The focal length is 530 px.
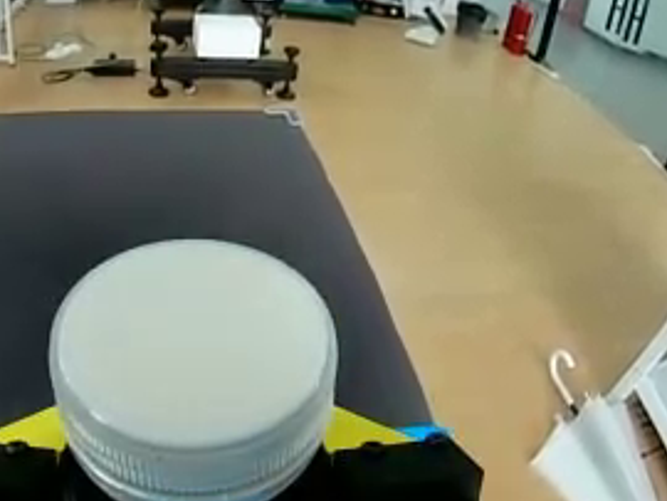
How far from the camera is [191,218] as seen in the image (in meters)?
0.414

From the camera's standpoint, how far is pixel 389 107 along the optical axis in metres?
2.511

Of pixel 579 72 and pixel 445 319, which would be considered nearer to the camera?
pixel 445 319

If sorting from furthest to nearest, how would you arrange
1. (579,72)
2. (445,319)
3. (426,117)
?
(579,72), (426,117), (445,319)

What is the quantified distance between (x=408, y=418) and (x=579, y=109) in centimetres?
343.9

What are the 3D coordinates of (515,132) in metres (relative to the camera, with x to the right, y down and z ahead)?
(0.985, -0.601, 2.618)

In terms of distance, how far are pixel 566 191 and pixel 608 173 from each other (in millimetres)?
499

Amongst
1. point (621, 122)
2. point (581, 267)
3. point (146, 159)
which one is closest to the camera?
point (146, 159)

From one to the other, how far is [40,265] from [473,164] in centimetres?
211.7

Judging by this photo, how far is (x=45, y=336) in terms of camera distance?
0.293 m

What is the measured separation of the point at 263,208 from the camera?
1.451ft

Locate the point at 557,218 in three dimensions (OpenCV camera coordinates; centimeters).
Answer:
(95.1, -11.8, 206.3)

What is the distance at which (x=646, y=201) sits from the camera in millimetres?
2387

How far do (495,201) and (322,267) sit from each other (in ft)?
5.885

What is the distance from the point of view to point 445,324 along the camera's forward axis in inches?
59.05

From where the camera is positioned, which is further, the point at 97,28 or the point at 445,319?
the point at 97,28

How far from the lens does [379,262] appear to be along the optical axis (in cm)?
164.5

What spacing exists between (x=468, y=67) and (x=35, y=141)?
325.1 centimetres

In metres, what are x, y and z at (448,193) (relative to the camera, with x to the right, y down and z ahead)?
(0.458, -0.216, 2.029)

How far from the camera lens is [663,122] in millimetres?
2834

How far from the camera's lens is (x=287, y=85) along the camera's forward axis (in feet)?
8.155

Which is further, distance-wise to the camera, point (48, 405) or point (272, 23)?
point (272, 23)

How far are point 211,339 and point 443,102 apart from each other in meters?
2.841
